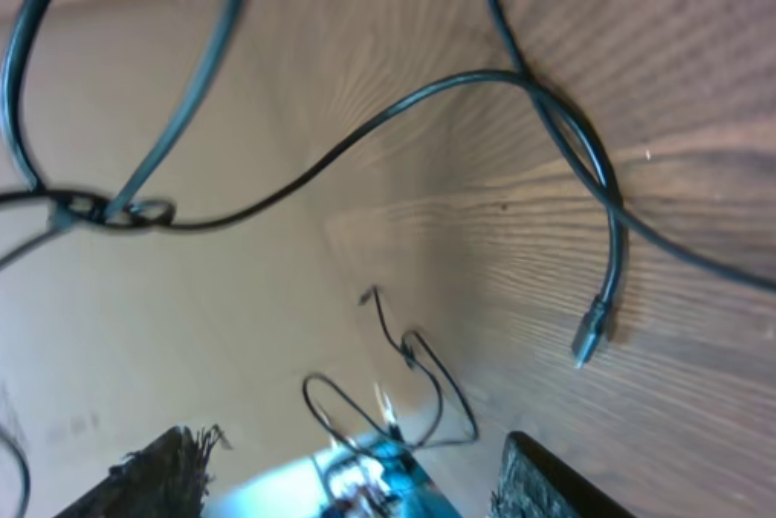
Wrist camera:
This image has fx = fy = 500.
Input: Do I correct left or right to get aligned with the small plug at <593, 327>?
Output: right
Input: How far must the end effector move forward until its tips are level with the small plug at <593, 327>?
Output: about 0.121m
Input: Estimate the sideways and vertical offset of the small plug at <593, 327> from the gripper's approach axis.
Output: 0.105m right, then 0.044m down
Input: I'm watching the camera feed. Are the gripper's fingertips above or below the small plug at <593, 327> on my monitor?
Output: below
